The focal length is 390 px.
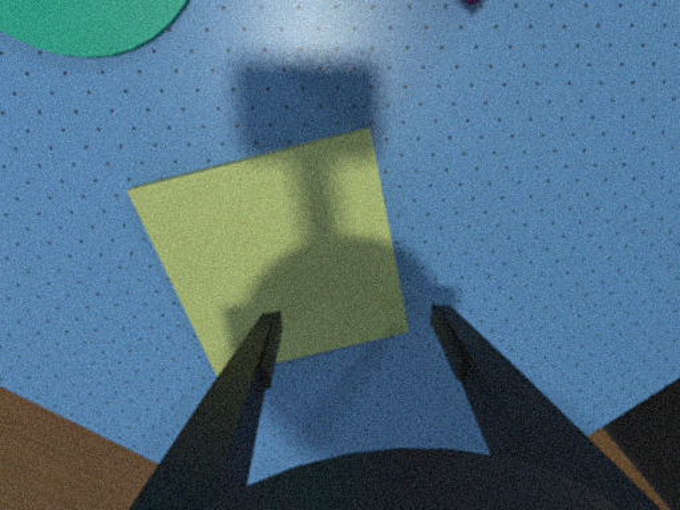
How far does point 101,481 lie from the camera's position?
1.522 meters

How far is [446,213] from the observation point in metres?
0.167

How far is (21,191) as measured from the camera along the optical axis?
5.95 inches

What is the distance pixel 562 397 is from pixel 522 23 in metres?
0.191

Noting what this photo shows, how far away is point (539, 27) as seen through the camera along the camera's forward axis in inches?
5.49

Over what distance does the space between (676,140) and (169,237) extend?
0.690 feet

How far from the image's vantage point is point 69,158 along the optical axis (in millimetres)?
147

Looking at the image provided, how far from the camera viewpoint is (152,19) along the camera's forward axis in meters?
0.127

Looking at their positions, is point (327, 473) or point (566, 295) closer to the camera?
point (327, 473)

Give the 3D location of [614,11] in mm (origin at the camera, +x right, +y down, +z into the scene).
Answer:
(98, -87, 139)

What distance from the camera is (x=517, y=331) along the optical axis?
0.645 feet

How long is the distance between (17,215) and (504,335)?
0.222m

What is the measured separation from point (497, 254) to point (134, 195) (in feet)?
0.504

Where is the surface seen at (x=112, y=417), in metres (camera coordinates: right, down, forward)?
(-0.118, 0.084, 0.202)

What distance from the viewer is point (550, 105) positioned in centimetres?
15.1

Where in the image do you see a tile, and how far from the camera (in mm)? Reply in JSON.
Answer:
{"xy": [280, 247], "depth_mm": 161}

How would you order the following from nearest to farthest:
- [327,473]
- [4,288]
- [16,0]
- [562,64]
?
[327,473] → [16,0] → [562,64] → [4,288]

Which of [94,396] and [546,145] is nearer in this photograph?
[546,145]
